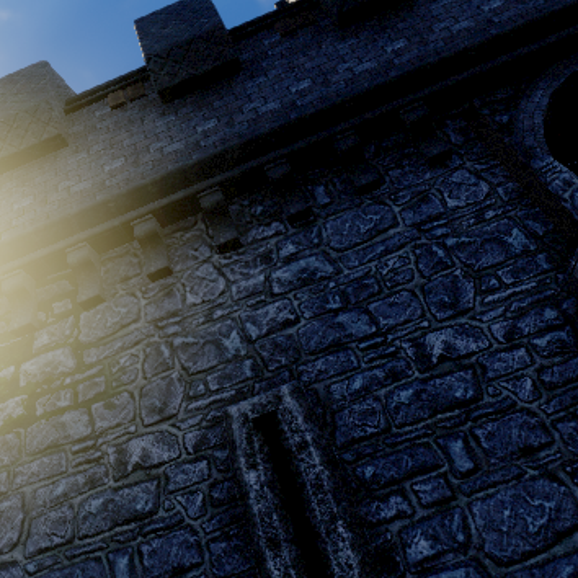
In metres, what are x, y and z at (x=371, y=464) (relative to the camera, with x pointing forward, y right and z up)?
(5.35, 0.79, -1.71)

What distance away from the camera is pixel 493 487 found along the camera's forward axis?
5066mm

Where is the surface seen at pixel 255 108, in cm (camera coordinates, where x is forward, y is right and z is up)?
(751, -52, 267)

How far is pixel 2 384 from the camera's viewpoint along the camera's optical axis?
6611mm

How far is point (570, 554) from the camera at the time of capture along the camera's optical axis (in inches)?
186

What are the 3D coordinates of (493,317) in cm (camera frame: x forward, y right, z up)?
(583, 218, -29)

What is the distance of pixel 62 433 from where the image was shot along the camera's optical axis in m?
6.12

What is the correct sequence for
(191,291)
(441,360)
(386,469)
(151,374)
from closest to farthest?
1. (386,469)
2. (441,360)
3. (151,374)
4. (191,291)

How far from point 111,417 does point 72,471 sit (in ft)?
2.29

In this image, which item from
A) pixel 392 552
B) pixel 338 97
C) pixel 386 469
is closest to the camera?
pixel 392 552

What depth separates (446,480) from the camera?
5.16 m

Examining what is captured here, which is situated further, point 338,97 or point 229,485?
point 338,97

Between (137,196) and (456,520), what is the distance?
5.42 m

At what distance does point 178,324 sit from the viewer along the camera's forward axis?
6.55 m

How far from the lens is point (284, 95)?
7526 mm

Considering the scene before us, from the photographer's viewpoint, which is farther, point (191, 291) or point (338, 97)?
point (338, 97)

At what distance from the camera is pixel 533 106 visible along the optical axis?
23.0ft

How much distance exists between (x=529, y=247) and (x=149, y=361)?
15.3 ft

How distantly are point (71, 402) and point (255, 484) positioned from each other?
2623 millimetres

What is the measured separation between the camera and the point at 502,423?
531cm

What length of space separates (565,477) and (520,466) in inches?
14.5

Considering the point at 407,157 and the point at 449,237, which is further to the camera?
the point at 407,157

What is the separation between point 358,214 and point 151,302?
9.68 ft
